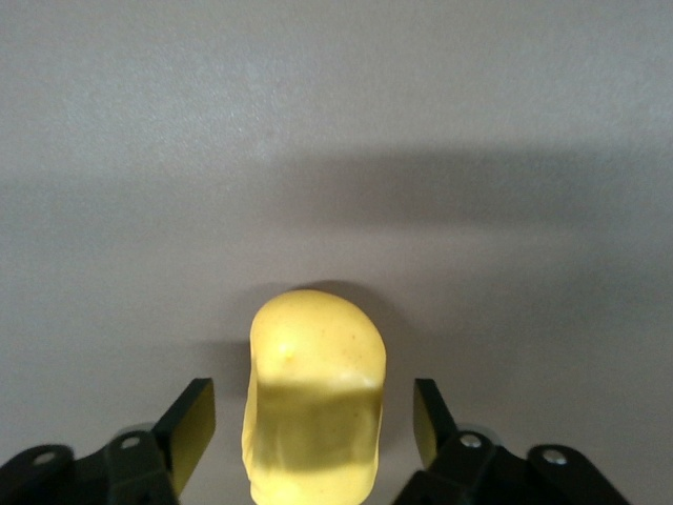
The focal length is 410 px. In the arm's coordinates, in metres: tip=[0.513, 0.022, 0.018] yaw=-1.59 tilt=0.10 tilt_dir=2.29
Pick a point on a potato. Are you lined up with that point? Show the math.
Potato: at (314, 405)
Going straight down, the gripper lands at: (314, 411)
Offset right in the image ≈ 0.005 m
Offset up in the image ≈ 0.018 m
Image right, in the arm's axes = (cos(yaw), sin(yaw)) = (cos(-1.59), sin(-1.59)) = (-0.019, -1.000)
Image up, in the arm's axes = (-sin(yaw), cos(yaw)) = (1.000, -0.019)
Move = offset right * image right + offset up * image up = 0.005 * (-0.019, -1.000) + 0.018 * (1.000, -0.019) = (0.018, -0.005) m
New position = tip + move = (0.513, 0.022) + (0.018, -0.005) = (0.531, 0.017) m
Length of the move = sqrt(0.018^2 + (-0.005)^2) = 0.019 m
Lined up (within 0.02 m)? 0.019 < 0.02, so yes
